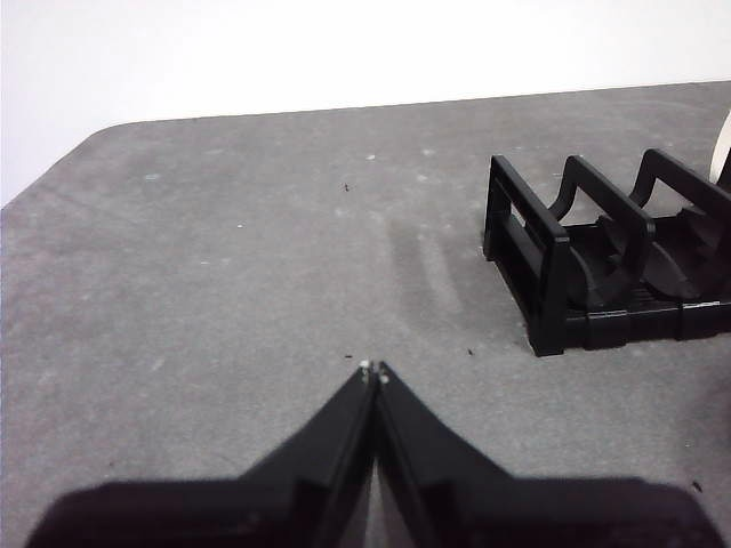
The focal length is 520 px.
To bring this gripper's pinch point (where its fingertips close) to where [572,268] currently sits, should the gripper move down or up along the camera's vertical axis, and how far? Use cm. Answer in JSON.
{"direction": "up", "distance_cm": 3.1}

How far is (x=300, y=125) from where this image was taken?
2.271 ft

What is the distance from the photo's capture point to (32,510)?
23.5 cm

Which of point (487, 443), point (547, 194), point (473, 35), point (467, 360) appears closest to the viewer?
point (487, 443)

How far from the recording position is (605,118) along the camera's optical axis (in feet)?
2.129

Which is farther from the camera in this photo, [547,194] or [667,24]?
[667,24]

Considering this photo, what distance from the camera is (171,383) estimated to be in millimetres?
299

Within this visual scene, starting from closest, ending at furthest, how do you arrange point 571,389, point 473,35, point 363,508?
point 363,508
point 571,389
point 473,35

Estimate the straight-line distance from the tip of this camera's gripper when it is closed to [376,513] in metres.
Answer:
0.124

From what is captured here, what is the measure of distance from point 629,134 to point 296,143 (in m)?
0.391

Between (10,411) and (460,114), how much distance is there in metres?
0.591

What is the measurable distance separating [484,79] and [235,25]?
35.1 cm

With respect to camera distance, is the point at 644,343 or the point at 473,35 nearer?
the point at 644,343

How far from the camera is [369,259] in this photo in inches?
15.78

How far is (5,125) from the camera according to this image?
730mm

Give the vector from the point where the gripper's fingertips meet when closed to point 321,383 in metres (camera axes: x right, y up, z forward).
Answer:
(-0.030, -0.035, 0.161)

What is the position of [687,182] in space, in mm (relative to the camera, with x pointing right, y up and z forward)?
(194, 58, 324)

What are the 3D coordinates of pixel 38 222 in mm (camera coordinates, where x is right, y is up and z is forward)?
(-313, 49, 486)

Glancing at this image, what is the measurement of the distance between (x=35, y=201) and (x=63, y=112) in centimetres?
27.5

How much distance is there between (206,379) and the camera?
0.300m

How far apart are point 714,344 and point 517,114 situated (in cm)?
45.2

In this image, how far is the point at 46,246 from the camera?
1.459ft

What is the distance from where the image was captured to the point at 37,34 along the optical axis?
2.235 ft

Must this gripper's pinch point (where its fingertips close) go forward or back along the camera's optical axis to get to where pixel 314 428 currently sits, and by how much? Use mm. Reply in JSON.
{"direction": "back", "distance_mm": 38}

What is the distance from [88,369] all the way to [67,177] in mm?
353

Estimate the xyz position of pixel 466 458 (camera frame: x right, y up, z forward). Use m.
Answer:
(0.015, -0.030, 0.084)

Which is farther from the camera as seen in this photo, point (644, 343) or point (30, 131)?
point (30, 131)
